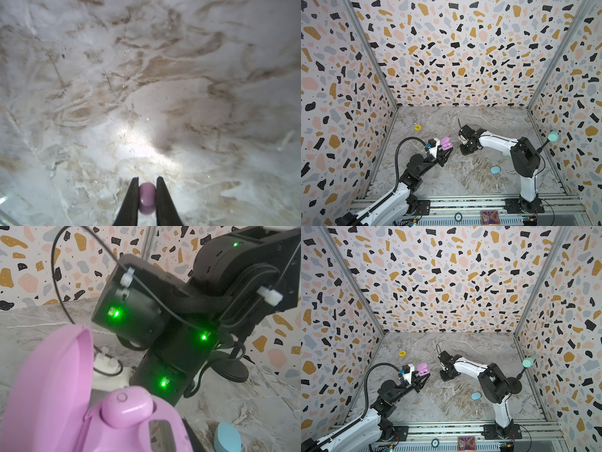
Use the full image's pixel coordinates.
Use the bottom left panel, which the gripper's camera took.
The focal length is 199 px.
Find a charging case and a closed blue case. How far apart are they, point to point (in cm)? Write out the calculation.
Charging case: pixel (97, 443), depth ≈ 6.6 cm
Closed blue case: pixel (228, 440), depth ≈ 34.3 cm
Offset across the image ≈ 23.6 cm
Depth offset = 34.3 − 6.6 = 27.7 cm
Total distance = √(offset across the image² + depth offset²) = √(23.6² + 27.7²) = 36.4 cm
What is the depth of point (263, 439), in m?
0.40
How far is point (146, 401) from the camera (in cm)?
8.0
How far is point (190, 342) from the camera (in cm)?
18.3
